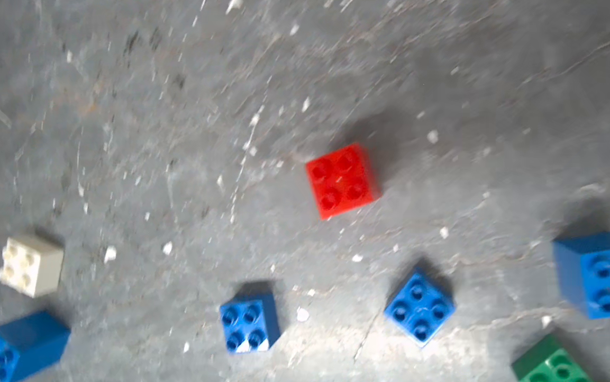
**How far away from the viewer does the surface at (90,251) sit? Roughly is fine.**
31 centimeters

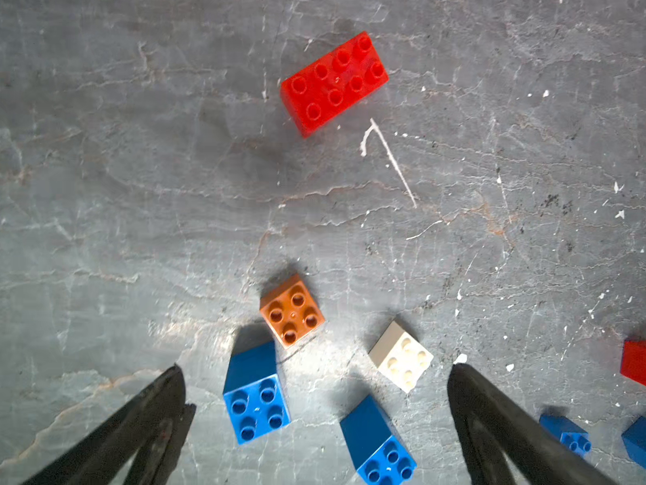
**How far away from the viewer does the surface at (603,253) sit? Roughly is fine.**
25 centimeters

